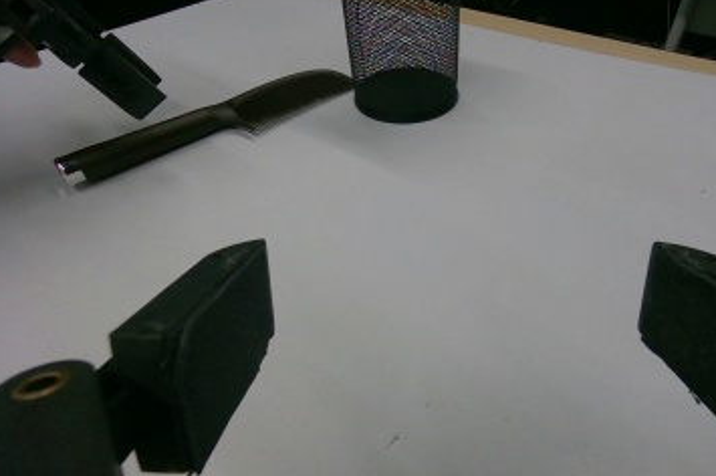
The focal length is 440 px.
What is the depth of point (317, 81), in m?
0.373
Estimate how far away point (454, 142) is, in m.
0.304
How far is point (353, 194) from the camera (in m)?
0.267
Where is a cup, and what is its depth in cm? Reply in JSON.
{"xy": [400, 23], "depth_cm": 27.5}
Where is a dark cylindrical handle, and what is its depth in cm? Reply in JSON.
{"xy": [107, 158], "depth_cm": 27.9}
